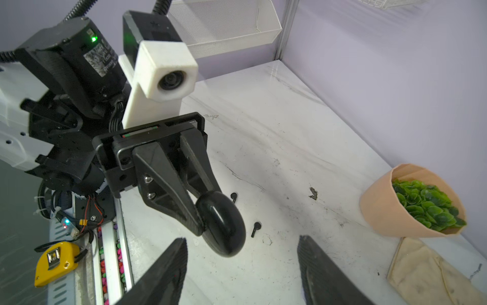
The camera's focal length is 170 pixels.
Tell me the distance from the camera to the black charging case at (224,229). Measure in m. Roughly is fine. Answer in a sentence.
Relative to the camera, the black charging case at (224,229) sits at a depth of 0.12 meters.
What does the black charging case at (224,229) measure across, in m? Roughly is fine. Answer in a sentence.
Width-wise, the black charging case at (224,229) comes in at 0.03 meters.
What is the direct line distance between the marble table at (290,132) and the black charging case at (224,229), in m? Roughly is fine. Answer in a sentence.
A string stretched from the marble table at (290,132) to the black charging case at (224,229) would measure 0.48 meters.
